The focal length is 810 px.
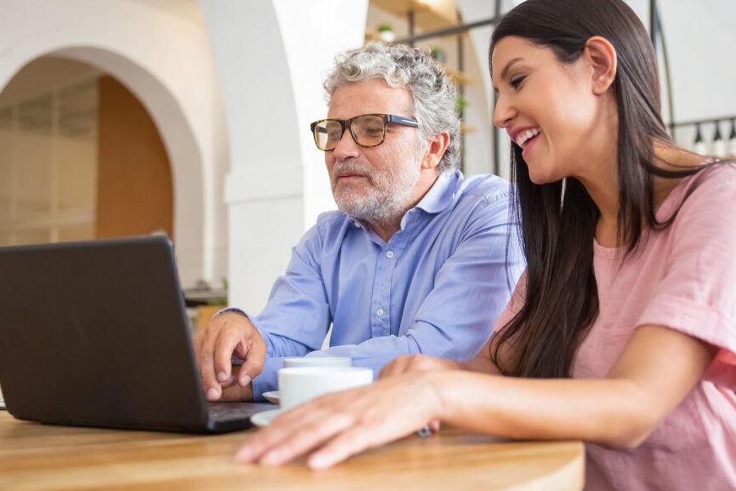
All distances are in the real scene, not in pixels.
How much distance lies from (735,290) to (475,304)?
71 cm

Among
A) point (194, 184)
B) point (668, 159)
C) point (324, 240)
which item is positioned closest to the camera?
point (668, 159)

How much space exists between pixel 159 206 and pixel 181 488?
8.55 meters

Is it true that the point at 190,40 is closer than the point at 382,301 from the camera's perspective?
No

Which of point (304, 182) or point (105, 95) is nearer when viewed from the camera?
point (304, 182)

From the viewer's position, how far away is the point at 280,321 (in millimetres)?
1870

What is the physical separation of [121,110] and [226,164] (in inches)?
66.6

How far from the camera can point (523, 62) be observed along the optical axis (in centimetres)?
122

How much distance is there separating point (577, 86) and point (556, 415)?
1.84 ft

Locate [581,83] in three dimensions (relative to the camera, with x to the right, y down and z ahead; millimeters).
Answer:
(312, -236, 1191)

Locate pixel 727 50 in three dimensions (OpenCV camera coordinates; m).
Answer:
(2.82, -1.53, 6.40)

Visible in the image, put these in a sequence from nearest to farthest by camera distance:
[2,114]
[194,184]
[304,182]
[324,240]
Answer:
1. [324,240]
2. [304,182]
3. [194,184]
4. [2,114]

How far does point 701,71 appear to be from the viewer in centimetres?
654

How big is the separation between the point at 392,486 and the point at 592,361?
602mm

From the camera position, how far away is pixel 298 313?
6.25ft

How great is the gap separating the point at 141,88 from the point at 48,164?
3345mm

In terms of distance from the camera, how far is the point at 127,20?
25.5ft

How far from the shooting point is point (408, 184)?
75.8 inches

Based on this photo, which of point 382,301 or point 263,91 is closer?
point 382,301

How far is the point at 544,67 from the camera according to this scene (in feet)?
3.96

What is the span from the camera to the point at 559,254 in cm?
132

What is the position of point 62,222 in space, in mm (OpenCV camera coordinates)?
(-4010, -304, 10561)
